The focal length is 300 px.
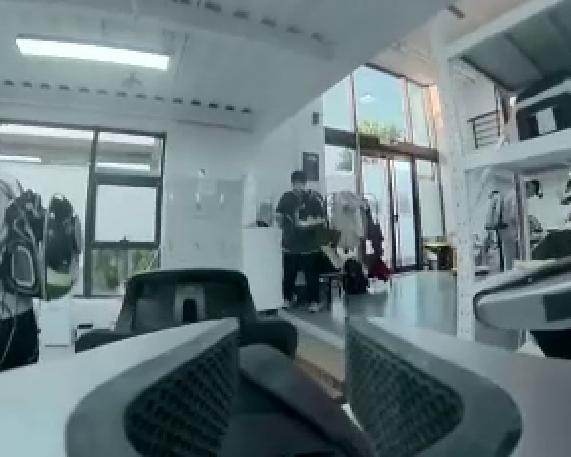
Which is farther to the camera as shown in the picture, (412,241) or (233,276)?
(412,241)

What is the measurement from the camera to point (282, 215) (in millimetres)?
3720

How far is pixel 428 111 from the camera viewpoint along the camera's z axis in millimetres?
6484

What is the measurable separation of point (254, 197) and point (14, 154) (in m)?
3.361

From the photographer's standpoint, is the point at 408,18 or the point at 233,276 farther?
the point at 408,18

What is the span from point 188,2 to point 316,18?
3.453 ft

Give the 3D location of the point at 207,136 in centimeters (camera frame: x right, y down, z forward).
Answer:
(-111.2, -128.2, 400.1)

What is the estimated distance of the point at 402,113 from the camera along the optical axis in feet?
20.014

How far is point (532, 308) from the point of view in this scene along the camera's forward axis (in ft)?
0.554

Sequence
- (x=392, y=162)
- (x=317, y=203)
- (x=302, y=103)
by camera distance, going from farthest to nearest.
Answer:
(x=392, y=162)
(x=317, y=203)
(x=302, y=103)

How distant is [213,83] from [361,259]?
3.537m

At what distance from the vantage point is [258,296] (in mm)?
3771

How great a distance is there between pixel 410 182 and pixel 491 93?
3326 mm

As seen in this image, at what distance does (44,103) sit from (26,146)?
0.654 meters

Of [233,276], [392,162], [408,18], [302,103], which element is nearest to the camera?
[233,276]

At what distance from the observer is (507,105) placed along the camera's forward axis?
121.0cm

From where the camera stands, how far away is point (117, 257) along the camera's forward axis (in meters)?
3.744

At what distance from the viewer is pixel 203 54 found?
2582 mm

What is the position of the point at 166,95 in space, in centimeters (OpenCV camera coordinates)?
(-157.5, -170.3, 347.7)

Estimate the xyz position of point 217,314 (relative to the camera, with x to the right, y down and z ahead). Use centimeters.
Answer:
(-15.8, 20.4, 69.2)

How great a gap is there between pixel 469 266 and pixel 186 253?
10.045 feet

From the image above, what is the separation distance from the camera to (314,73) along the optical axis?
2.771 meters

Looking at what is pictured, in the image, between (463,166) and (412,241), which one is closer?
(463,166)
